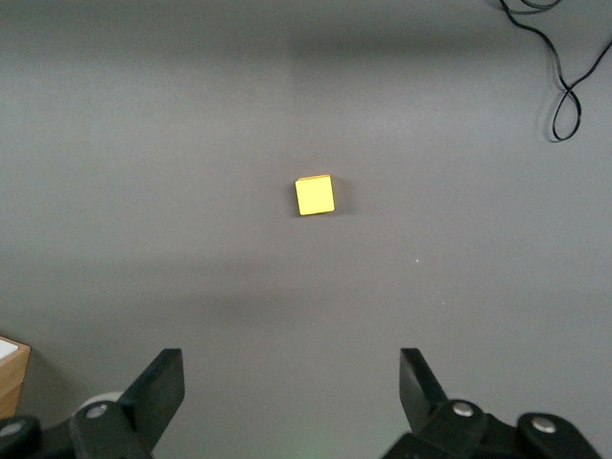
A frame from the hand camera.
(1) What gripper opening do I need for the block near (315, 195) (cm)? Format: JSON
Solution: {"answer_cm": 5.8}
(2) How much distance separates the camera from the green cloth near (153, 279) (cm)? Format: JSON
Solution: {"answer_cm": null}
